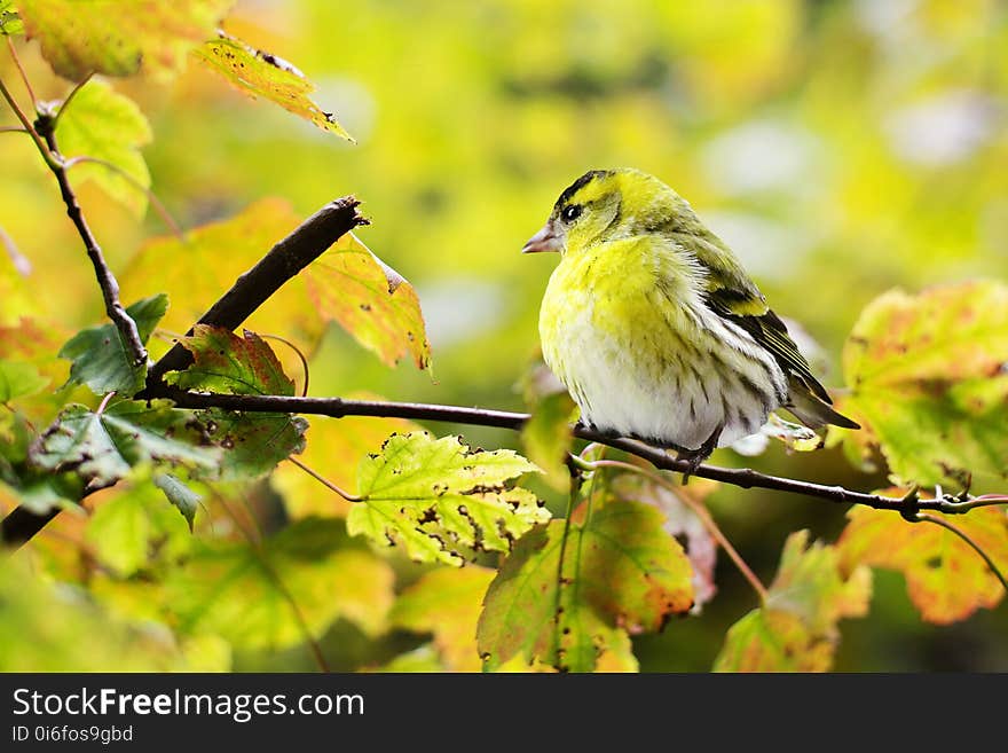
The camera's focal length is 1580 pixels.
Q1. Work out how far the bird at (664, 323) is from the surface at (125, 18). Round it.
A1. 21 cm.

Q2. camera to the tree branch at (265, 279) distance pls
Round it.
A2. 40 cm.

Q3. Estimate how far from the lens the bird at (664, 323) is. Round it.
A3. 51 cm.

